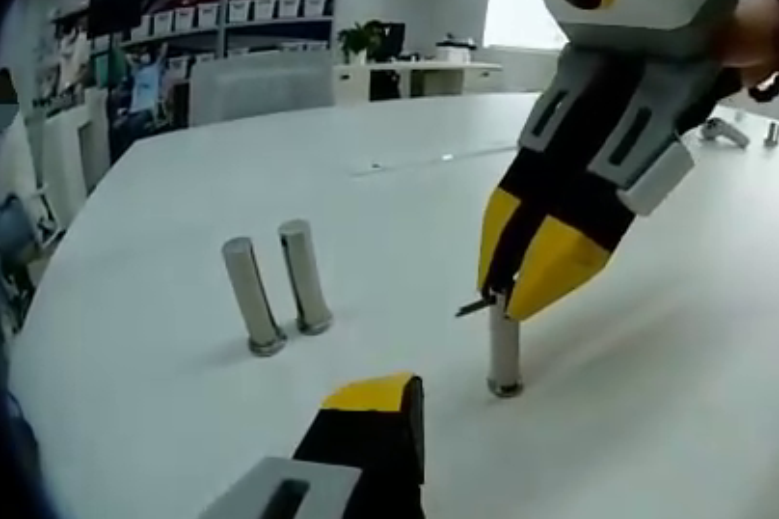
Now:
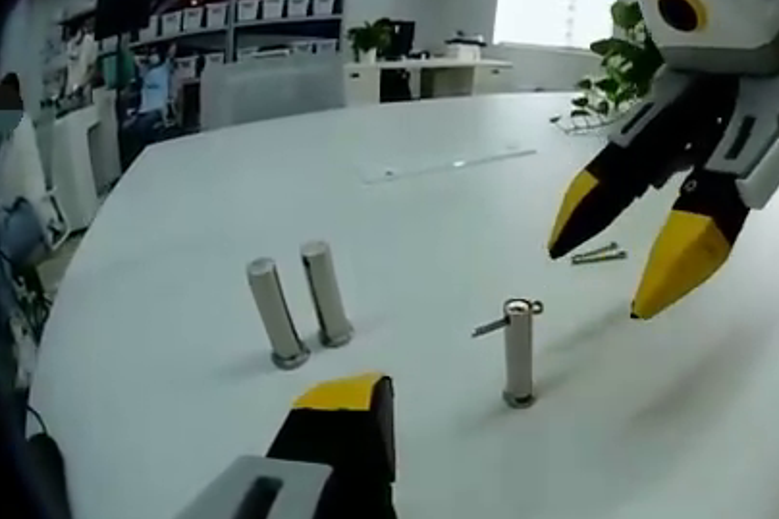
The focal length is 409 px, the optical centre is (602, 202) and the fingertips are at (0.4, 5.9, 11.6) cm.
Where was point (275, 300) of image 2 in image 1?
[252, 283]
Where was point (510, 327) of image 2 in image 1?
[494, 309]
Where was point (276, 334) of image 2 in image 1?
[253, 320]
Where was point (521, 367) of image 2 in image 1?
[507, 356]
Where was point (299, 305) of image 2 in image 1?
[277, 289]
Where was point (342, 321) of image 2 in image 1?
[321, 307]
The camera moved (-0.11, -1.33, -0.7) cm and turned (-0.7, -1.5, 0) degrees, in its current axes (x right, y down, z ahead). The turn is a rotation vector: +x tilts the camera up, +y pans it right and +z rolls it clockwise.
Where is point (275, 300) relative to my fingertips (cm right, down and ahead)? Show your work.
Match in image 1: (252, 283)
Lens distortion: too large to triangulate
Estimated depth ≈ 16.7 cm
Right of the camera ≈ -18.1 cm
Down from the camera ≈ 5.4 cm
From the fingertips = (right, down, depth) - fingertips = (-18.1, 5.4, 16.7) - (0.4, 5.9, 11.6) = (-18.5, -0.5, 5.1) cm
If I closed now, would that point be between the fingertips? no
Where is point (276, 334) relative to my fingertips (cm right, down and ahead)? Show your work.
Match in image 1: (253, 320)
Lens distortion: too large to triangulate
Estimated depth ≈ 17.0 cm
Right of the camera ≈ -18.8 cm
Down from the camera ≈ 7.6 cm
From the fingertips = (right, down, depth) - fingertips = (-18.8, 7.6, 17.0) - (0.4, 5.9, 11.6) = (-19.2, 1.7, 5.4) cm
If I closed now, would that point be between the fingertips? no
